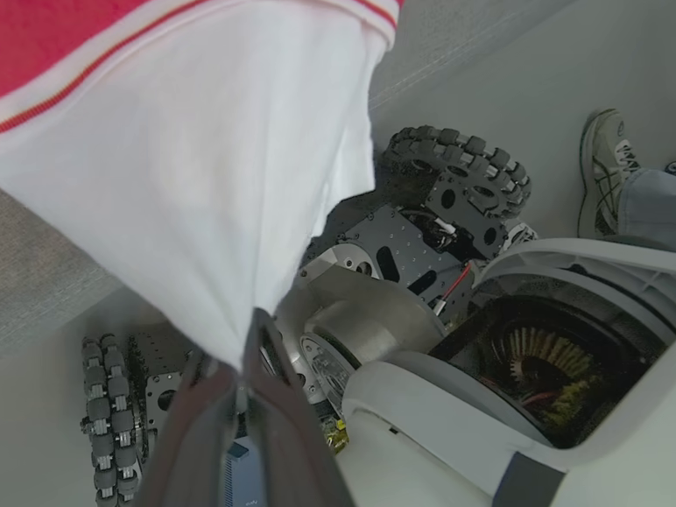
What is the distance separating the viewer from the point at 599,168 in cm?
100.1

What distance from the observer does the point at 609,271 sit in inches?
11.78

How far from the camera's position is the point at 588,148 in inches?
38.91

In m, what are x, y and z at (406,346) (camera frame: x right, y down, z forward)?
(0.065, 0.090, 0.424)

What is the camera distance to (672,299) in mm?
271

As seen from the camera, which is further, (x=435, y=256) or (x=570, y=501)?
(x=435, y=256)

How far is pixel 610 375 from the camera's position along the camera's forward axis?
0.934 feet

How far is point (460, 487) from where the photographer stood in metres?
0.227

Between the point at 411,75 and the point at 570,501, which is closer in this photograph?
the point at 570,501

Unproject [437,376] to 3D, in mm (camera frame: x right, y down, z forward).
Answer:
(57, 72, 257)

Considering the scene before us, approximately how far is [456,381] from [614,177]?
36.03 inches

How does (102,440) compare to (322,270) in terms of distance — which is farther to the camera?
(322,270)

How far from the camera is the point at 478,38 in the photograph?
32.9 centimetres

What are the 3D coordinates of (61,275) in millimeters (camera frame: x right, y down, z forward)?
(-134, 10, 189)

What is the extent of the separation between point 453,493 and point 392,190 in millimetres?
437

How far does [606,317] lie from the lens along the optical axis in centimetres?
28.5

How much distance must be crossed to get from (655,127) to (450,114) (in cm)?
73.5

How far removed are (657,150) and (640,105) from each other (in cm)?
16.4

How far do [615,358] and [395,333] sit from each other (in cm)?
18.1

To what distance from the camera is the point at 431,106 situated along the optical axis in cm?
69.6

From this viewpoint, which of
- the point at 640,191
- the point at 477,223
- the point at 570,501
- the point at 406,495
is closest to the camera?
the point at 570,501

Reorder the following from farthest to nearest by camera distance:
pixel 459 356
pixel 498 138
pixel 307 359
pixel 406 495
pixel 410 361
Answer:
pixel 498 138 > pixel 307 359 > pixel 459 356 > pixel 410 361 > pixel 406 495

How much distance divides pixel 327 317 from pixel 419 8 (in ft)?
0.929
